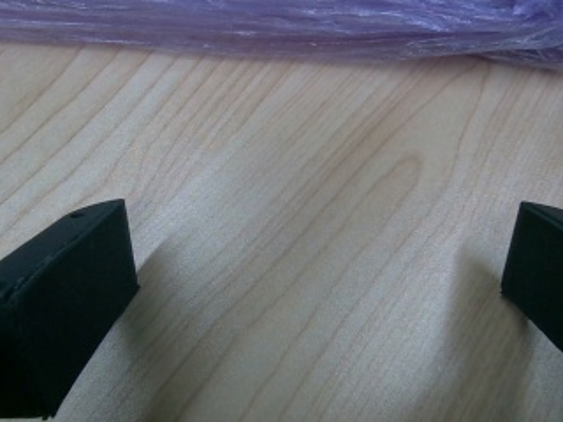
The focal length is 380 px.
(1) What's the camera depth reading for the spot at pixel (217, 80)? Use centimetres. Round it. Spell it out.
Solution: twelve centimetres
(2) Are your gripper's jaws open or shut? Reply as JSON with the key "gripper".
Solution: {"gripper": "open"}
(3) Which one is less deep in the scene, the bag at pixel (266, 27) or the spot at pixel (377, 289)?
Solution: the spot at pixel (377, 289)
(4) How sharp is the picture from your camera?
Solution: It's a little soft and grainy, though the wood grain is still easy to make out.
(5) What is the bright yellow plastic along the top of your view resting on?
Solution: It's purple, and rests on a wood-grain surface.
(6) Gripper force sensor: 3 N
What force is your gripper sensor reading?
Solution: 3 N
